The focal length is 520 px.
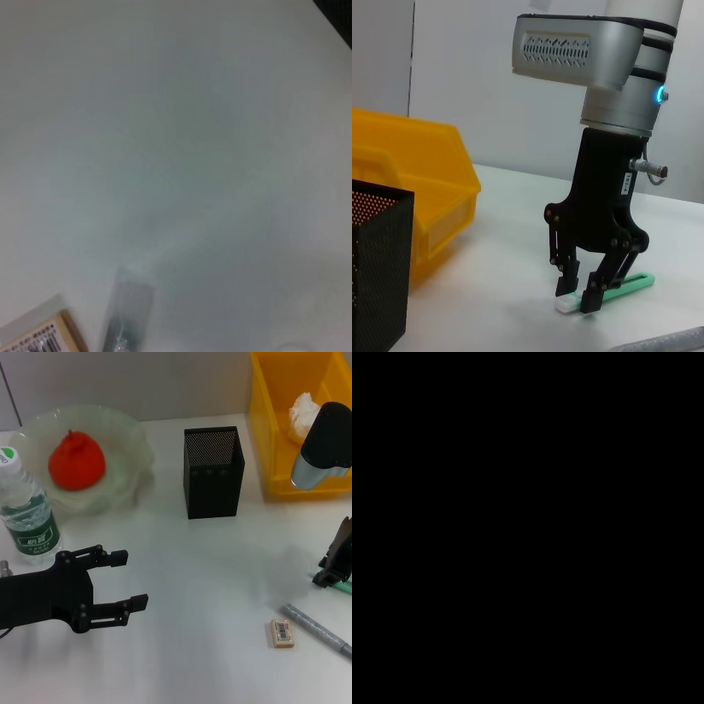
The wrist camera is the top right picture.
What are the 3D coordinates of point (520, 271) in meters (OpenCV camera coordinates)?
(-0.007, 0.092, 0.501)

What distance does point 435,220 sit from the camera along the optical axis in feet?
1.453

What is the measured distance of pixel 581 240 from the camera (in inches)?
15.83

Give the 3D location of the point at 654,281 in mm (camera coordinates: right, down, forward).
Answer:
(123, 103, 520)

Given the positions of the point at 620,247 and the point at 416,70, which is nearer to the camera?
the point at 620,247

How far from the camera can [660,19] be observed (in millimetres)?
347

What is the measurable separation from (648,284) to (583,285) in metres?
0.065

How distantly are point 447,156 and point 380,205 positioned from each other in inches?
7.05

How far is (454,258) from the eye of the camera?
1.675ft

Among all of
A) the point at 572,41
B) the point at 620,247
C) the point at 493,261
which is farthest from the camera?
the point at 493,261

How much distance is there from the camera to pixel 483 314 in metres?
0.420

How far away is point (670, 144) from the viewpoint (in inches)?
99.77

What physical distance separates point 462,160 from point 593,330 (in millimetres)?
212

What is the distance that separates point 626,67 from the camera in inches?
13.25

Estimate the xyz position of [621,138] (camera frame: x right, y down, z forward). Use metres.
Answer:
(0.065, -0.026, 0.372)

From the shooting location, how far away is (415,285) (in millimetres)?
449

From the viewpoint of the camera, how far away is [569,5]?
2.548 feet

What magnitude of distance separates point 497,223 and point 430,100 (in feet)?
1.047

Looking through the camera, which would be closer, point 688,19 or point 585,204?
point 585,204

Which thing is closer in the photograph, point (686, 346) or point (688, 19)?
point (686, 346)

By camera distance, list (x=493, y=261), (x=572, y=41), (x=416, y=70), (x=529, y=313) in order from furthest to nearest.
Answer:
(x=416, y=70)
(x=493, y=261)
(x=529, y=313)
(x=572, y=41)

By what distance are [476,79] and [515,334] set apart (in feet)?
1.680

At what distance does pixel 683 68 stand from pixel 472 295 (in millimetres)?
2209
